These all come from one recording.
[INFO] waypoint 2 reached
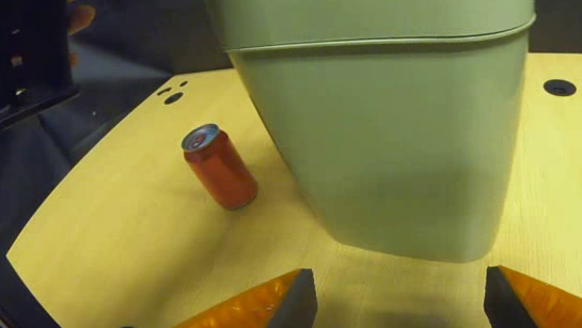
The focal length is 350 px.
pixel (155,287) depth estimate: 0.394 m.
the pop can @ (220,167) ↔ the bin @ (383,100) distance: 0.274 m.
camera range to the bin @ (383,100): 0.179 m.
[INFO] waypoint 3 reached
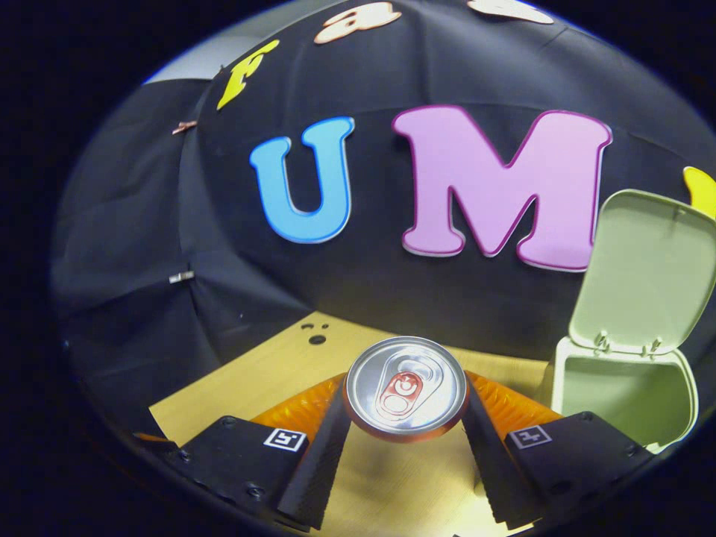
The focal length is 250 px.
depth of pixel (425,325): 0.559 m.
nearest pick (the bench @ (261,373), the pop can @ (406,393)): The pop can.
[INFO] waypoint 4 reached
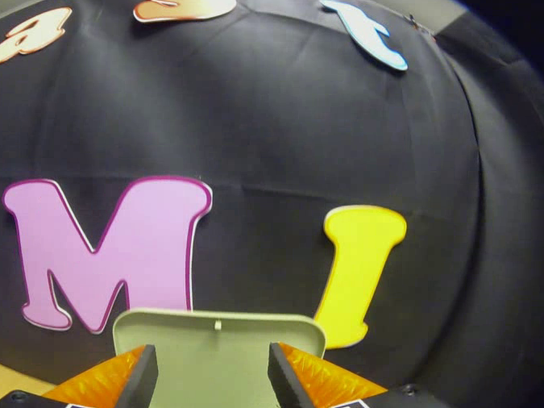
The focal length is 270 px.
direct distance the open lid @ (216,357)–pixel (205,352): 0.011 m.
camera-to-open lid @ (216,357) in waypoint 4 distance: 0.170 m.
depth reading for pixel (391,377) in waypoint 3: 0.094 m.
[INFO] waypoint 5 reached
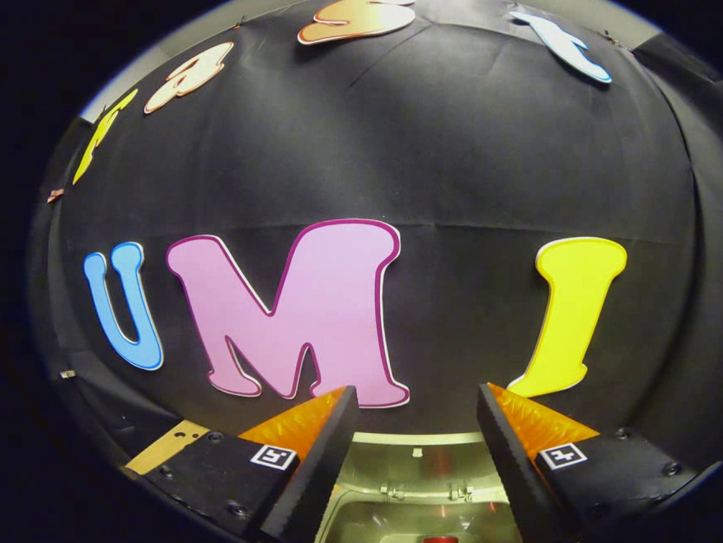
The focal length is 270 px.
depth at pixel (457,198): 0.267 m.
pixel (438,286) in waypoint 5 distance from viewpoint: 0.291 m.
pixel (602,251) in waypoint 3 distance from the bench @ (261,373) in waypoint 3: 0.738 m.
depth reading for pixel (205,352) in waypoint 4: 0.168 m.
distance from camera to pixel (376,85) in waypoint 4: 0.406 m.
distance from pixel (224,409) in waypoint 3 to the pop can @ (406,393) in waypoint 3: 0.579 m.
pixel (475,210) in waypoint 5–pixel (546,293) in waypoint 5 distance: 0.154 m.
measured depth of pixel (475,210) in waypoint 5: 0.266 m.
